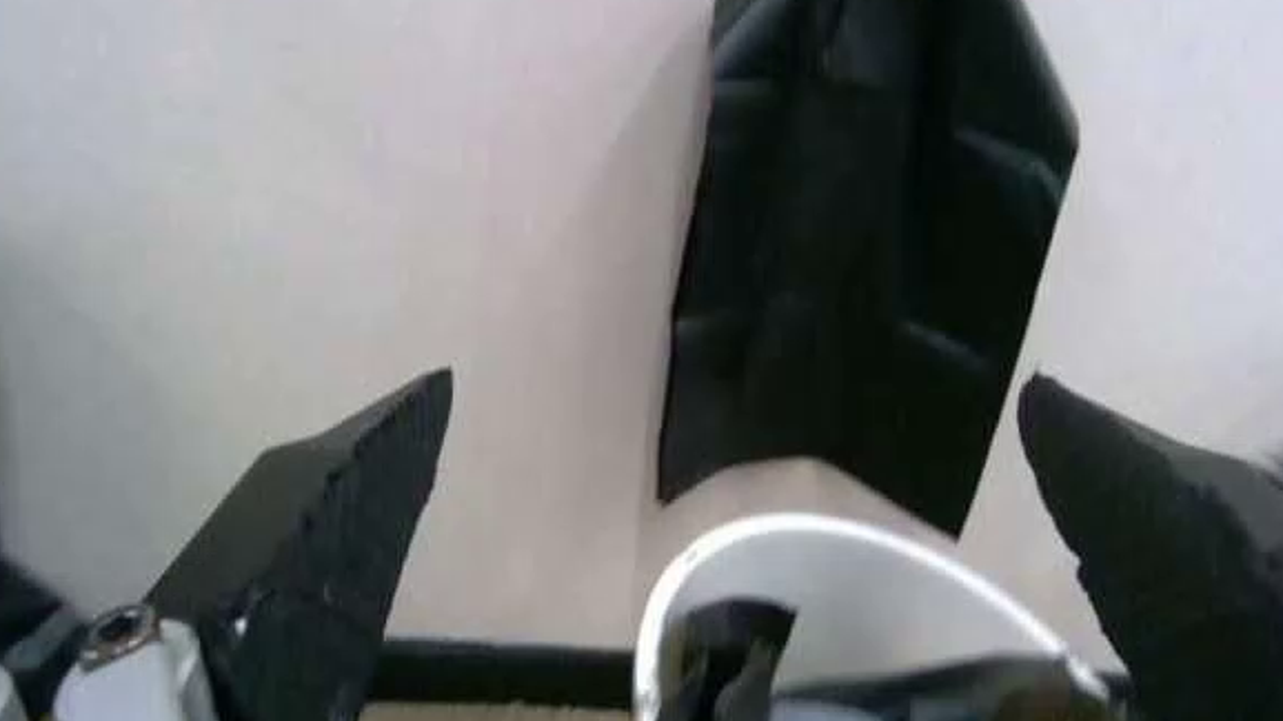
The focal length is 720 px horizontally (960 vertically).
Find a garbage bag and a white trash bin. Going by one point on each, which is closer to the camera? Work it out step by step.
Garbage bag: pixel (888, 147), depth ≈ 52.5 cm
White trash bin: pixel (884, 604), depth ≈ 46.1 cm
Compare the depths: 46.1 < 52.5
Closer to the camera: white trash bin
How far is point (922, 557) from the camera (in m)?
0.453
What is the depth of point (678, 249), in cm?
55.2
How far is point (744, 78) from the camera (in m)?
0.458
